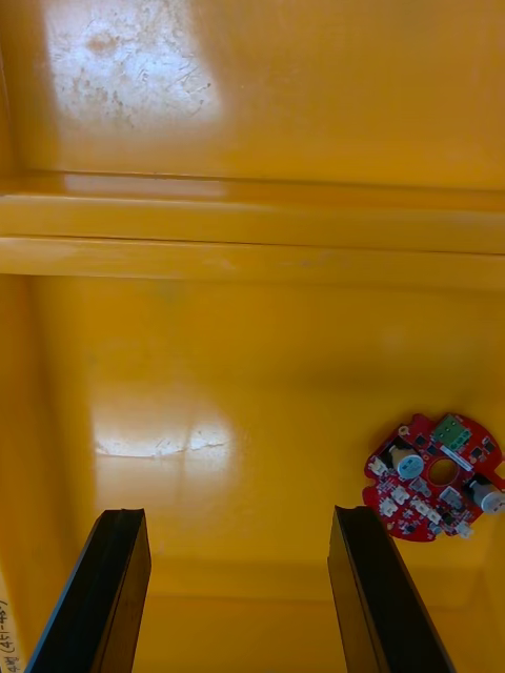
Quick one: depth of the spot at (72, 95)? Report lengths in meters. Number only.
0.193
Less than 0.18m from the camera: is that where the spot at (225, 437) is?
No.
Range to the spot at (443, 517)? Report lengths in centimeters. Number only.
26.4
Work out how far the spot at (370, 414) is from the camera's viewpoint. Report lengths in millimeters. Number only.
251
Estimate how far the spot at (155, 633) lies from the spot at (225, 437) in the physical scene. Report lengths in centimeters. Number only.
17.5
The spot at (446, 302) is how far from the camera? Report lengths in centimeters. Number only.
22.5
